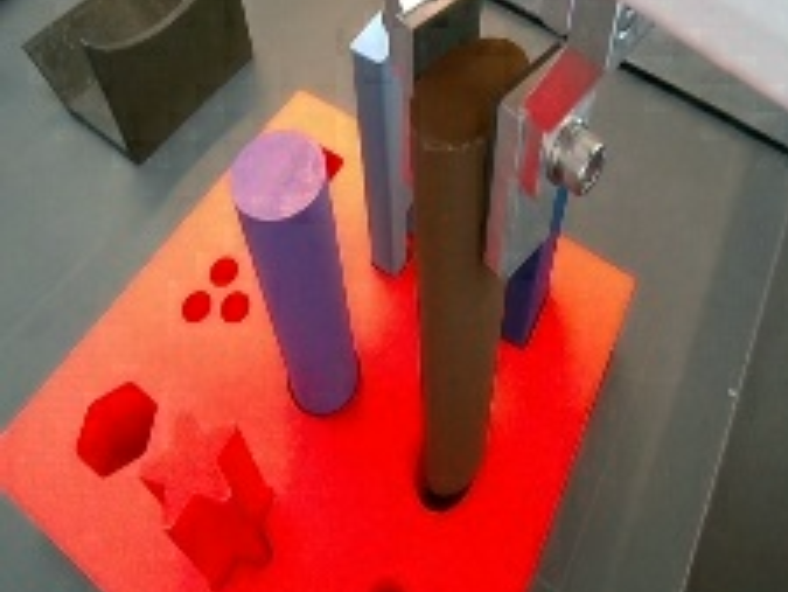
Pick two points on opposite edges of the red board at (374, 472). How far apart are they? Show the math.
Actual size ≈ 22.6 cm
Edges: (104, 320), (534, 563)
Size in pixels = √((534 - 104)² + (563 - 320)²) = 494 px
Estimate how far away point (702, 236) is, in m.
0.37
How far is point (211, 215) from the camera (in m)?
0.31
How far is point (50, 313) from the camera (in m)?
0.34
